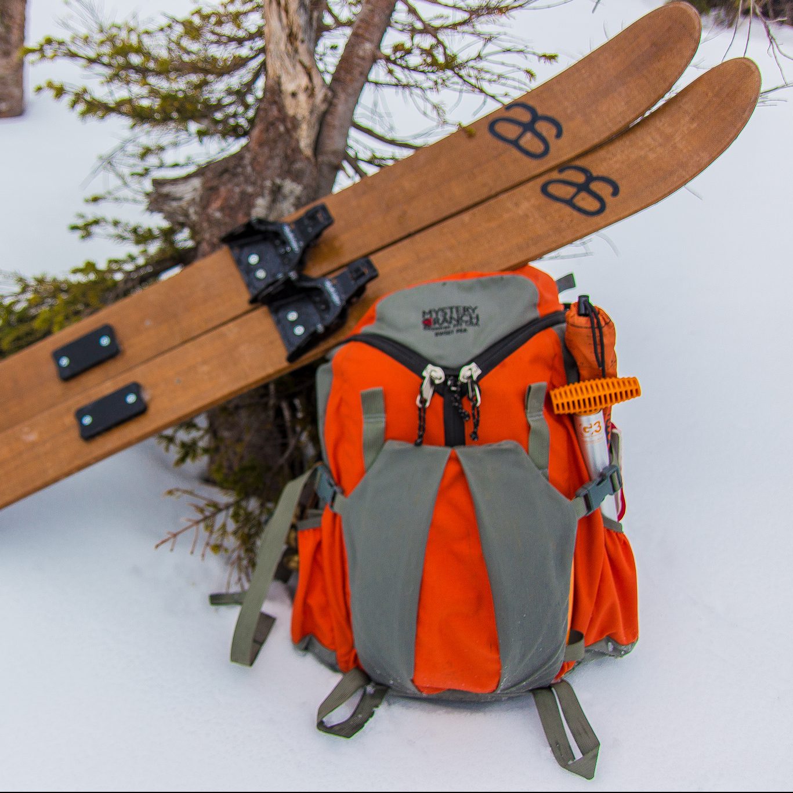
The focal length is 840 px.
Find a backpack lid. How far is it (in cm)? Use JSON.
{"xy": [460, 311], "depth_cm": 100.5}
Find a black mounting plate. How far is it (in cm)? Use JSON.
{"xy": [110, 411], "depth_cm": 116.3}
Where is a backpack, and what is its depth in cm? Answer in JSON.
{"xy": [454, 512], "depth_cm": 93.6}
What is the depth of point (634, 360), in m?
1.318
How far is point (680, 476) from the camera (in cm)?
118.9
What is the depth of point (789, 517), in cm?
108.8
